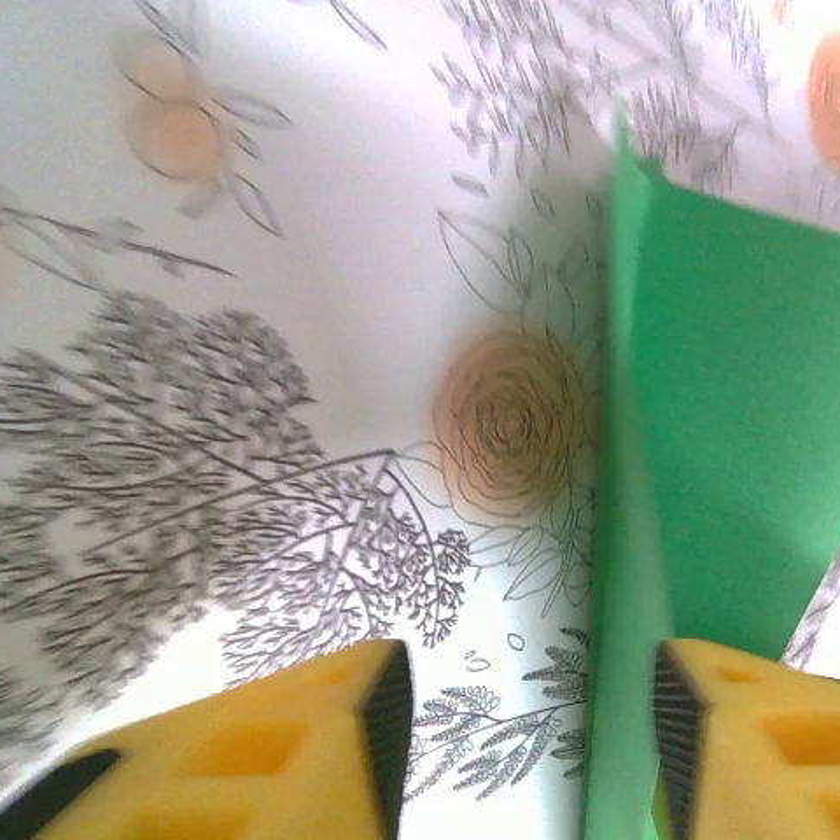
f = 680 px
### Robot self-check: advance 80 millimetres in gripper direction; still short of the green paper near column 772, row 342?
No.

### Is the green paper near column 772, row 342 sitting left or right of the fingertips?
right

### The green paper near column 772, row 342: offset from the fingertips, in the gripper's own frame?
Right: 48 millimetres, up: 27 millimetres and forward: 60 millimetres.

